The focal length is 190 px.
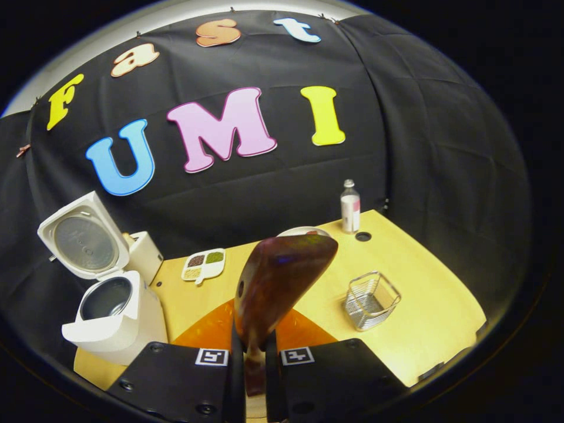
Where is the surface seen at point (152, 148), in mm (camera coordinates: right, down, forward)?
(-470, -277, 543)

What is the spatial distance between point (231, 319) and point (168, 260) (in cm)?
71.3

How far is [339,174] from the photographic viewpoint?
819 mm

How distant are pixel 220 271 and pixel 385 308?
48.5 cm

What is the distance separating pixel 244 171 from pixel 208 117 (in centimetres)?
27.3

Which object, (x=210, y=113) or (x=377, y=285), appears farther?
(x=210, y=113)

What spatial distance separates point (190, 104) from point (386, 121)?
2.980 ft

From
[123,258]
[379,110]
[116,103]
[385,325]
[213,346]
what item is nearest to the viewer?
[213,346]

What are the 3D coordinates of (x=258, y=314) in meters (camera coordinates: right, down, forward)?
(-0.008, 0.049, 0.068)

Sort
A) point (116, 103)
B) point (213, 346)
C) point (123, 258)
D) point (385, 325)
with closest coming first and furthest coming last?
point (213, 346)
point (385, 325)
point (123, 258)
point (116, 103)

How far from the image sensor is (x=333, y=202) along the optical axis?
34.03 inches

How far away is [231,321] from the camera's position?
0.093 metres

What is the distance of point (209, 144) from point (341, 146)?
55.7cm

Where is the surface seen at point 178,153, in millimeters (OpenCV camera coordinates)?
(-373, -251, 589)

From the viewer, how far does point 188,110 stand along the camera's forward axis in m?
0.531

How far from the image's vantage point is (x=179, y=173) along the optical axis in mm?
618

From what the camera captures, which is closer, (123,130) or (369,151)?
(123,130)

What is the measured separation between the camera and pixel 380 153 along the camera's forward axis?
84.4cm

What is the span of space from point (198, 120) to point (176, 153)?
162 millimetres

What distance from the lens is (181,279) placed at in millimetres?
528

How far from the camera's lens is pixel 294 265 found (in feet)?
0.207

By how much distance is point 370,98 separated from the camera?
717mm

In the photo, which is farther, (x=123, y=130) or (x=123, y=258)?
(x=123, y=130)
